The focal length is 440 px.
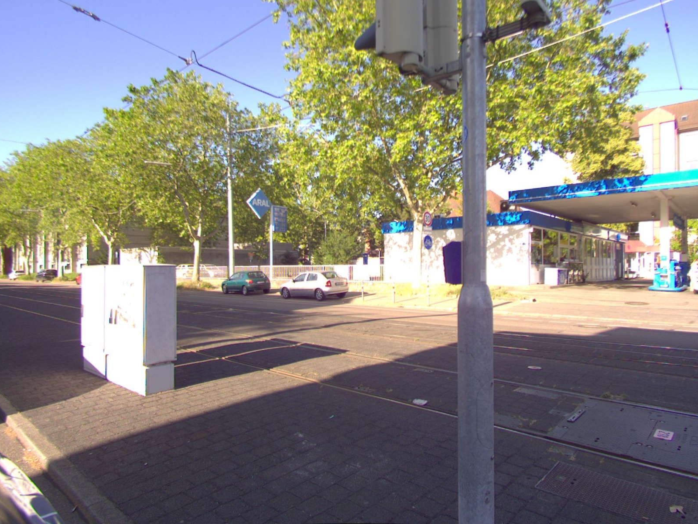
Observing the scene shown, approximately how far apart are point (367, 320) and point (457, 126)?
9.66 m

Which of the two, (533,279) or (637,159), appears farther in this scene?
(637,159)

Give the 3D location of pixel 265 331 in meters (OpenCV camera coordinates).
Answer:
(-1.76, 1.44, 9.26)

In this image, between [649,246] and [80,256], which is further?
[80,256]

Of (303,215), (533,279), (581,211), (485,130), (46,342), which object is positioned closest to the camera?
(485,130)

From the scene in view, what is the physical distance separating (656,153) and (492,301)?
145 ft

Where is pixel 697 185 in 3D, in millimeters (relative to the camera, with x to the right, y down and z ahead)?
(14539, -3091, 17808)

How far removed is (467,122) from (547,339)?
23.9 ft

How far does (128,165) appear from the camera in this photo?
30.4 meters

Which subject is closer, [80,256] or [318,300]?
[318,300]

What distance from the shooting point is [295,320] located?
11.7m

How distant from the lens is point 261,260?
53139 mm

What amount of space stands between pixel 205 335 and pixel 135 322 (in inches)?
175

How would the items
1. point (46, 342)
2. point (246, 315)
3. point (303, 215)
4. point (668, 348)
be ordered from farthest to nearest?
point (303, 215) > point (246, 315) > point (46, 342) > point (668, 348)

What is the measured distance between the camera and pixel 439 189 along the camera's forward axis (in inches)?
892

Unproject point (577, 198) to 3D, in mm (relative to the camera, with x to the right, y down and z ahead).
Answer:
(11123, -3008, 20900)

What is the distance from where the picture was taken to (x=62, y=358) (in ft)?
22.6

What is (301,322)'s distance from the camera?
437 inches

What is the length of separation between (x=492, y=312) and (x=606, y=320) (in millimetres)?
3599

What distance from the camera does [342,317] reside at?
39.6 feet

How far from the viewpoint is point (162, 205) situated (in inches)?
1457

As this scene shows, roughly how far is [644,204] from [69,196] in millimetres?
50680

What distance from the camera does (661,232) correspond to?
48406mm
